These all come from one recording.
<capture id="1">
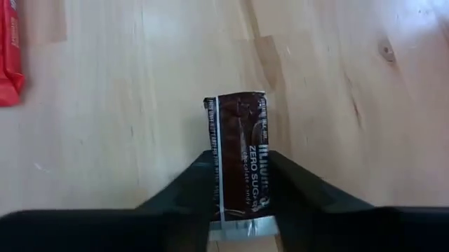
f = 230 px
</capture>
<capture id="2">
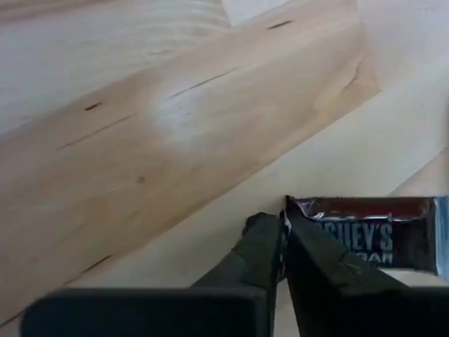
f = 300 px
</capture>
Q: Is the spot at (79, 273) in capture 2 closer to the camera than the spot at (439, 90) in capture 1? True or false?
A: true
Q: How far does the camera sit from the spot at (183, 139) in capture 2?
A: 3.2 inches
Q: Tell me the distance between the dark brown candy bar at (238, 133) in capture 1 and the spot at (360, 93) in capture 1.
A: 2.6 inches
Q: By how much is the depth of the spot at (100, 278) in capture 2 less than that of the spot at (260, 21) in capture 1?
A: 1.2 inches
